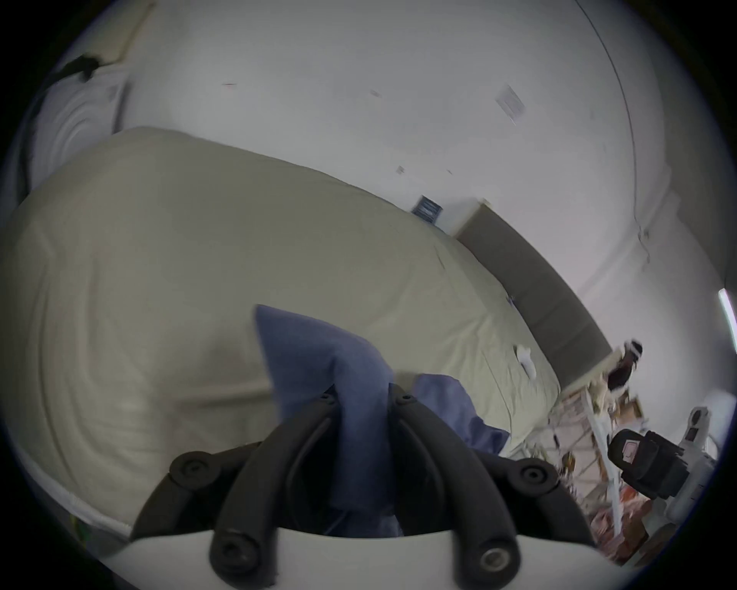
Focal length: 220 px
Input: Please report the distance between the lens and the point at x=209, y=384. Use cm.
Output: roughly 18.1 centimeters
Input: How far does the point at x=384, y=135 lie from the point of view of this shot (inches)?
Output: roughly 34.5 inches
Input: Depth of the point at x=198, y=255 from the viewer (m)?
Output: roughly 0.272 meters
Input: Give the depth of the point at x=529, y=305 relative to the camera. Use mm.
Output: roughly 846 millimeters
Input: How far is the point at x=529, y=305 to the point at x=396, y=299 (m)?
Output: roughly 0.789 meters
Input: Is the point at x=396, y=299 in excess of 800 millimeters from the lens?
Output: no
